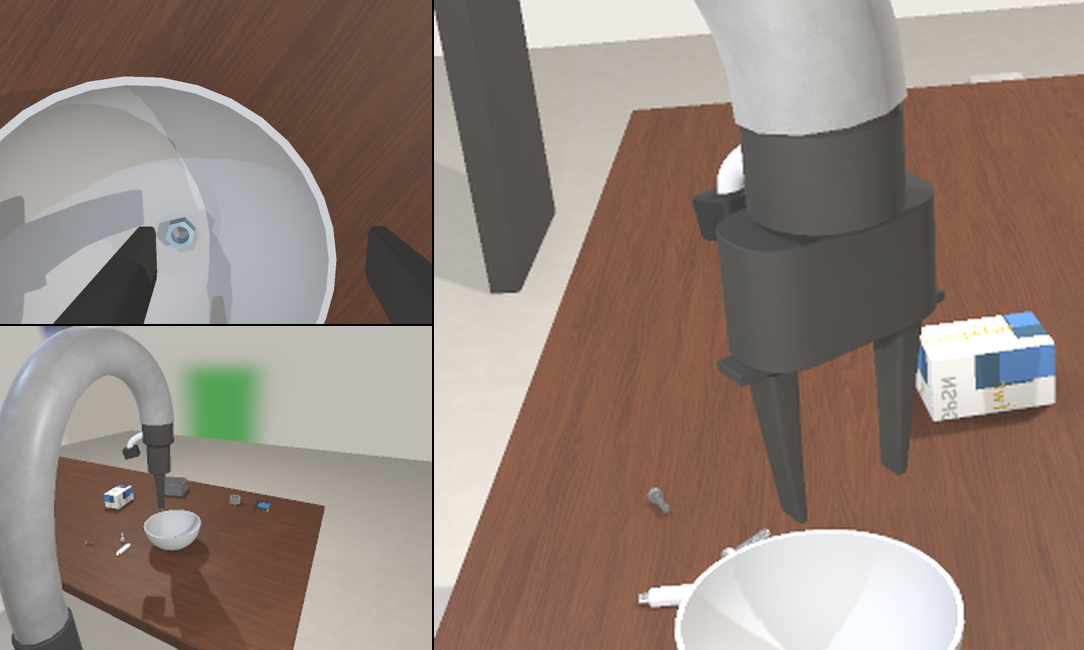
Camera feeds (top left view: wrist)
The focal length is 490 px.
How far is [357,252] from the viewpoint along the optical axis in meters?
0.25

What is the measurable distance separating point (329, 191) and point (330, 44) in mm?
72

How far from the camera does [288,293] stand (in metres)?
0.22

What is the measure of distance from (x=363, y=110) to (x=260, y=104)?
0.166ft

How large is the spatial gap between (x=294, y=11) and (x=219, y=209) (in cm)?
10.2

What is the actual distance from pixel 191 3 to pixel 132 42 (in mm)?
33

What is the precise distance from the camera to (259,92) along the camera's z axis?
0.23m

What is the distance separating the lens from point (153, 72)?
23.3 cm

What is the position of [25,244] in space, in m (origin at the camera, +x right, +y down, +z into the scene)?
(-0.086, 0.037, 0.225)

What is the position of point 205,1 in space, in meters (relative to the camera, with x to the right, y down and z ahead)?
(-0.005, -0.074, 0.226)

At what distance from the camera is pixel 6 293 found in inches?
8.45

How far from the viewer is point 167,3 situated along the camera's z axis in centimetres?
22.6

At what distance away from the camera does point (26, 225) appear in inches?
8.82

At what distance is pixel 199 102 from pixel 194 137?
33mm

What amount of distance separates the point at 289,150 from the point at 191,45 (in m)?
0.08

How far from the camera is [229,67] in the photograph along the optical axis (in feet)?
0.76

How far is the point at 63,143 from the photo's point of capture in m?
0.22

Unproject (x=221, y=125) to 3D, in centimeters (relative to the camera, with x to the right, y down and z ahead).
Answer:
(0.3, -1.6, 21.3)
